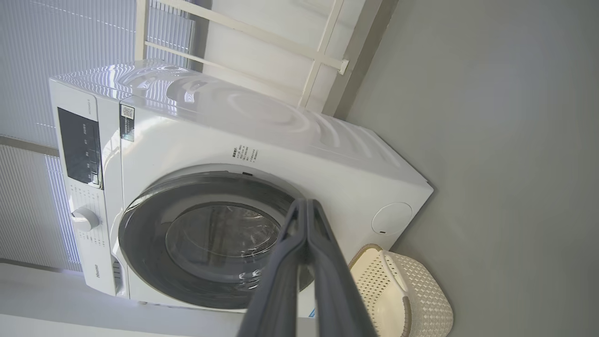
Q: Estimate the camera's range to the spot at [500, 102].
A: approx. 46.2 cm
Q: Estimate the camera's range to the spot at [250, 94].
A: approx. 68.9 cm
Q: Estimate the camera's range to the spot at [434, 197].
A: approx. 56.5 cm
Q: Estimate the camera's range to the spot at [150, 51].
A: approx. 104.3 cm
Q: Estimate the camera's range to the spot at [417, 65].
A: approx. 77.0 cm
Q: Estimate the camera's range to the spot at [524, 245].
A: approx. 36.2 cm
